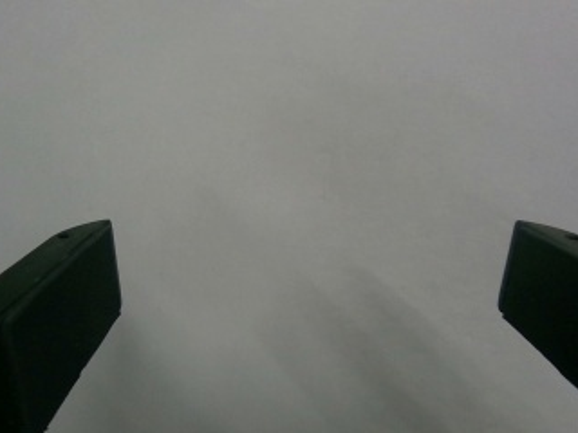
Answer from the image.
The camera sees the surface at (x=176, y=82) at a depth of 185 mm.
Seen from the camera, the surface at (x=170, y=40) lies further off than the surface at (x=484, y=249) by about 54 mm.
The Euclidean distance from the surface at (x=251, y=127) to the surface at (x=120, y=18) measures 107 mm.
